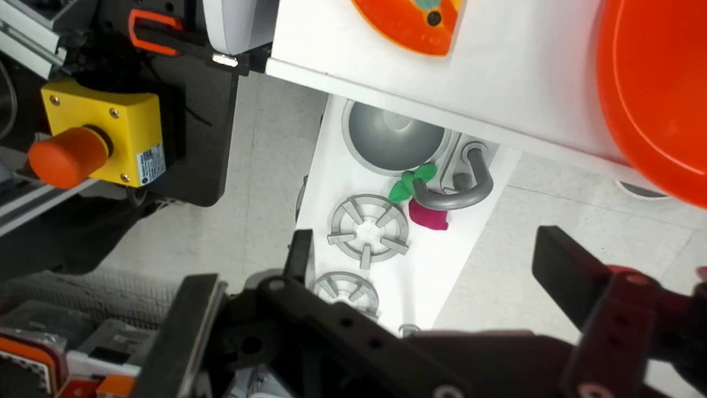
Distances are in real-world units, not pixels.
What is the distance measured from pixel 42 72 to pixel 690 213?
4.463 feet

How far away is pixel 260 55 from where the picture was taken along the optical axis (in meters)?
0.311

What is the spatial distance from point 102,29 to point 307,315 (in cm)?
34.0

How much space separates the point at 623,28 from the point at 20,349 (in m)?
1.615

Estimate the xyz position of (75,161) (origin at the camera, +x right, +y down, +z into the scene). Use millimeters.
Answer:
(-192, -26, 281)

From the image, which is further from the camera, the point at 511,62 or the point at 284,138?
the point at 284,138

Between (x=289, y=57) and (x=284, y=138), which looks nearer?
(x=289, y=57)

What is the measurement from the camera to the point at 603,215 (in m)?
1.111

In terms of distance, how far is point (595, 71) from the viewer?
7.83 inches

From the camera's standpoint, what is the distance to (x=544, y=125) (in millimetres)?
215

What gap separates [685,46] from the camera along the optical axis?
0.590 ft

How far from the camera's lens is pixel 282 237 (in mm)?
1327

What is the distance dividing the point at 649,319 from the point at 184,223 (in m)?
1.408

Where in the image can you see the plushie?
[427,215]

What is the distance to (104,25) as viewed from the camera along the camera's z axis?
1.057ft

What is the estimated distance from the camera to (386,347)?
83mm

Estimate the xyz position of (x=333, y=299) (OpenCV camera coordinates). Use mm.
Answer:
(-38, 197, 791)

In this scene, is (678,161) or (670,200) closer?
(678,161)
